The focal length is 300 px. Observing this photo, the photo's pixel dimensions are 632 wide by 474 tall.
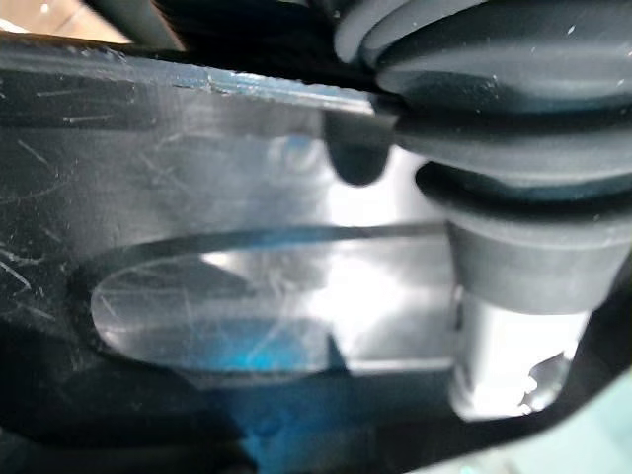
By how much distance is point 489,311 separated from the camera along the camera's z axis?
86 millimetres

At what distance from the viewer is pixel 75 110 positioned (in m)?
0.104

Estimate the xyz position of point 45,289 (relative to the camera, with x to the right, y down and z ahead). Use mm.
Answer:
(-150, 24, 159)

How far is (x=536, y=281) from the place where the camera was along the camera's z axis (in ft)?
0.209

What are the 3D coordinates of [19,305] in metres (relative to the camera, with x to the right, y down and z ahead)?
(-0.161, 0.032, 0.156)

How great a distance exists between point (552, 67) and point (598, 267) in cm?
3.9

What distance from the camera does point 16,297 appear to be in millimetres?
151

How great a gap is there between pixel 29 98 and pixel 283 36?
0.086 metres

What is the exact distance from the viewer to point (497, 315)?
0.271ft

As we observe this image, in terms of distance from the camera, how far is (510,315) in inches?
3.11

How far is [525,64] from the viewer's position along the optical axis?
54mm

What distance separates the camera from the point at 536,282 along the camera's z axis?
0.064 m

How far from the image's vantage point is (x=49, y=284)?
0.520ft

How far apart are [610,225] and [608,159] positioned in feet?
0.042

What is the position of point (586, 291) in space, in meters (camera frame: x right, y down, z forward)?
(0.054, 0.010, 0.063)
